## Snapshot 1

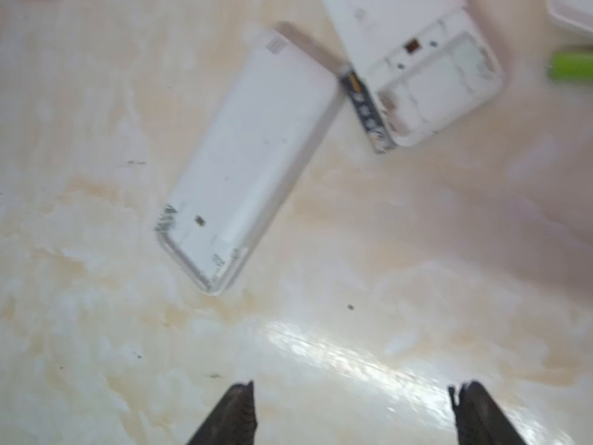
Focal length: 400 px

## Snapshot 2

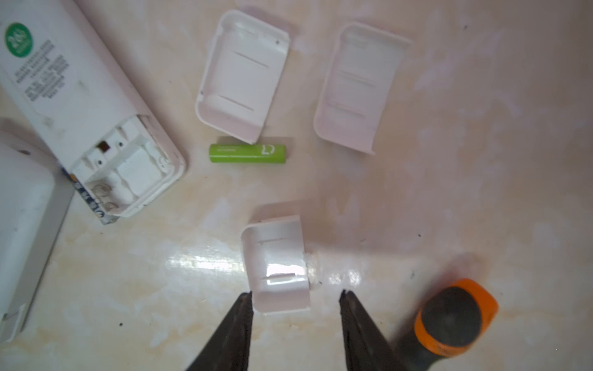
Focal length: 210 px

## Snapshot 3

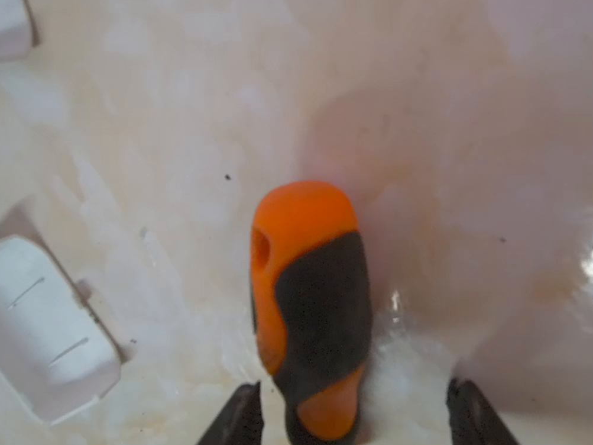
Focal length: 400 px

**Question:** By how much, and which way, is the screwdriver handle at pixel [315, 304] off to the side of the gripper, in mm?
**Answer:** left 6

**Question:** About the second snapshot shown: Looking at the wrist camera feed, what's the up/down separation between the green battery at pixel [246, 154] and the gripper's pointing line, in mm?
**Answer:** up 50

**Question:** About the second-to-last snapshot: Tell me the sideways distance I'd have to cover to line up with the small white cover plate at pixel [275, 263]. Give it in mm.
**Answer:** left 11

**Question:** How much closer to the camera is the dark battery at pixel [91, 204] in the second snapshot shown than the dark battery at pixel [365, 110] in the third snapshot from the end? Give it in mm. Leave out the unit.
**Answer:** 62

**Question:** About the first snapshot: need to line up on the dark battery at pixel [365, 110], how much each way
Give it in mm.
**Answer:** right 8, up 32

